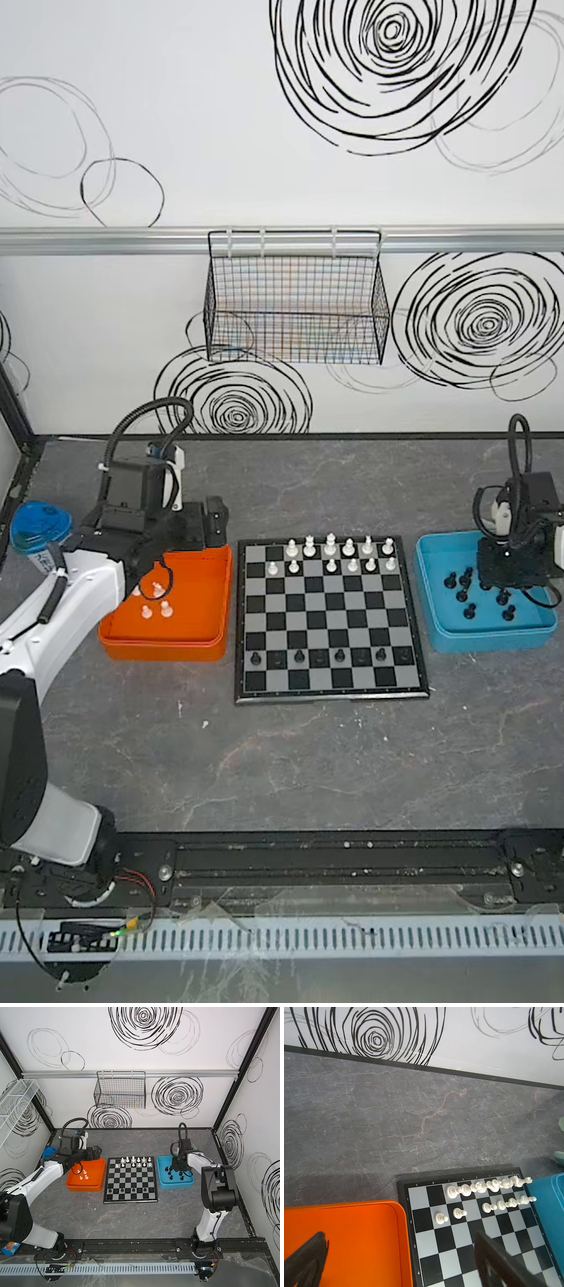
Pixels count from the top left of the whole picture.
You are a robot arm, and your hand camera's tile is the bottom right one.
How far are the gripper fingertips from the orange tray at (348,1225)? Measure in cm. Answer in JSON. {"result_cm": 16.5}
